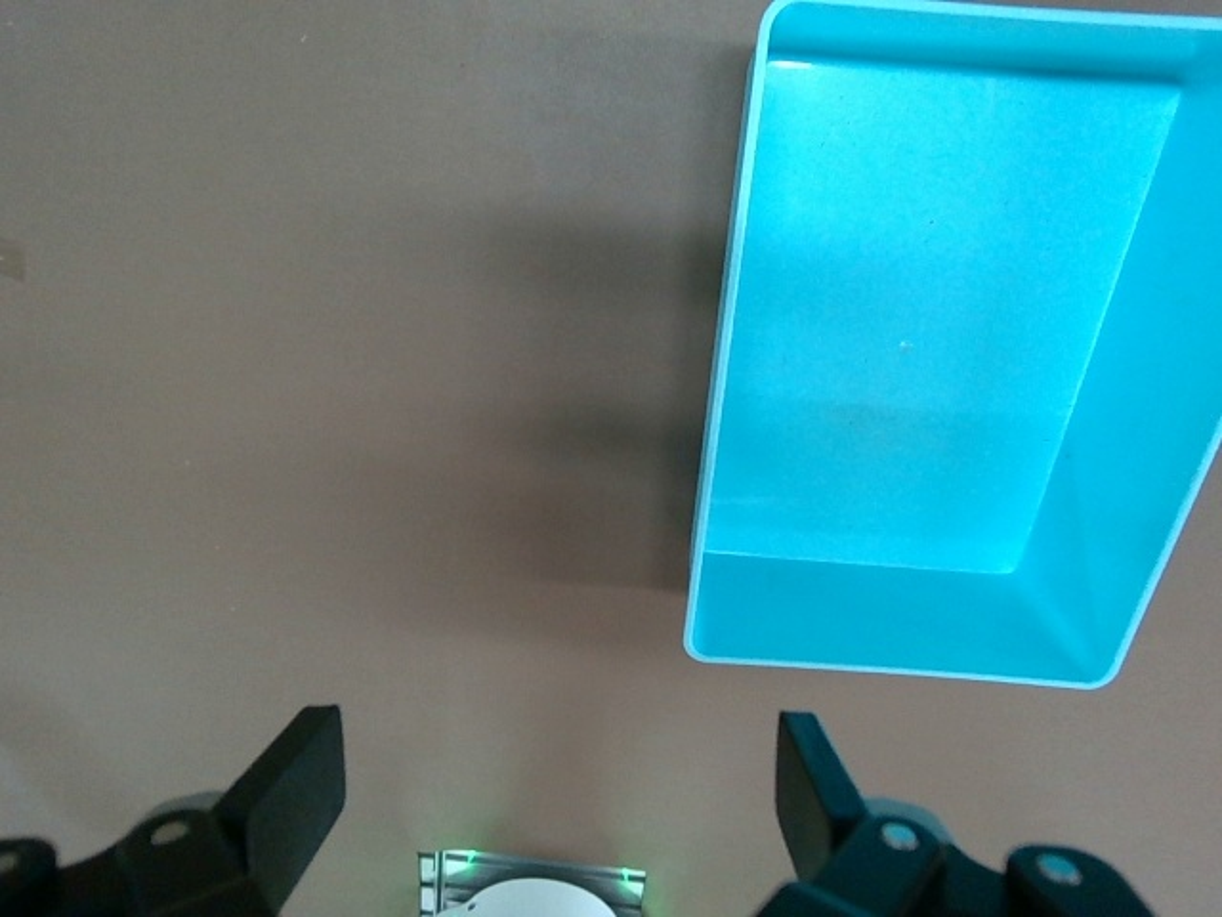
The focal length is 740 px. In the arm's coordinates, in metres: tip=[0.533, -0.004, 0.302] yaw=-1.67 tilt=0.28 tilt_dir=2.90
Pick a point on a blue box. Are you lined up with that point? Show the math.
Blue box: at (965, 400)
Spot straight below the gripper: (612, 363)
Error right in the picture ≈ 0.216 m
Error up in the picture ≈ -0.023 m
Picture right, in the arm's axes = (cos(yaw), sin(yaw)) = (cos(-1.67), sin(-1.67)) = (-0.099, -0.995)
Picture up, in the arm's axes = (-sin(yaw), cos(yaw)) = (0.995, -0.099)
Move = error right × picture right + error up × picture up = 0.216 × (-0.099, -0.995) + (-0.023) × (0.995, -0.099) = (-0.044, -0.213) m
Target = tip + move = (0.533, -0.004) + (-0.044, -0.213) = (0.489, -0.217) m
Length of the move = √((-0.044)² + (-0.213)²) = 0.217 m
Lined up (within 0.02 m)? 0.217 ≥ 0.02, so no
